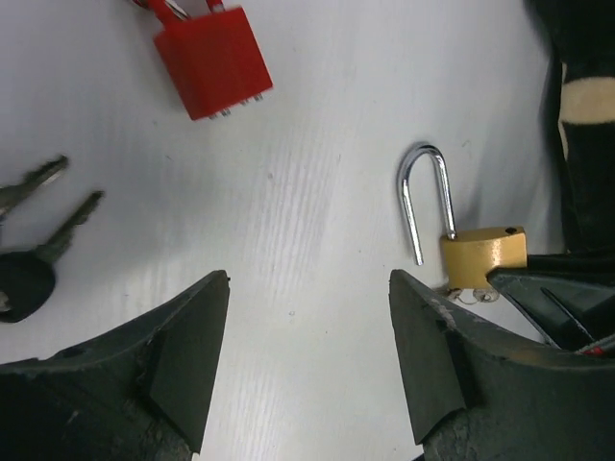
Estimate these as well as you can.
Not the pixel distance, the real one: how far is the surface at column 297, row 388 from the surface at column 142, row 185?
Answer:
roughly 6.2 inches
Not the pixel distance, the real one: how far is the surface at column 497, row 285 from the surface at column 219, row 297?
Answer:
roughly 8.8 inches
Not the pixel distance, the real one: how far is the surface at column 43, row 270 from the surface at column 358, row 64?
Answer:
roughly 6.5 inches
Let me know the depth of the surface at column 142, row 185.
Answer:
roughly 5.7 inches
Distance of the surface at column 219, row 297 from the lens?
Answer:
roughly 5.4 inches
